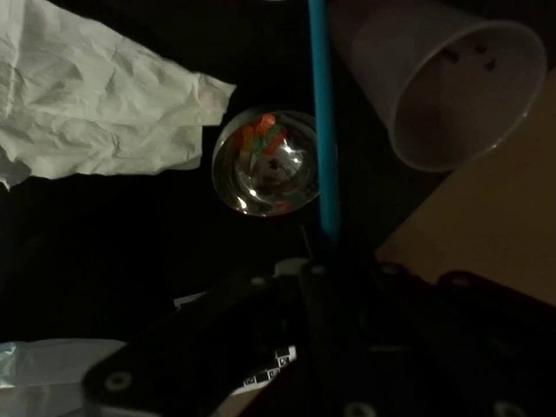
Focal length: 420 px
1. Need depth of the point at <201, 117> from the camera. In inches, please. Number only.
16.0
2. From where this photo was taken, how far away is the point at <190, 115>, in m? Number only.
0.399
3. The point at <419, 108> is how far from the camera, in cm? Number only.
35.2
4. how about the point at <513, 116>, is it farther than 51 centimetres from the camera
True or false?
false
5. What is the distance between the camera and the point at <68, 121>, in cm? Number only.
37.8
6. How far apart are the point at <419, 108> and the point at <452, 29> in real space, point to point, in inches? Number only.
4.6
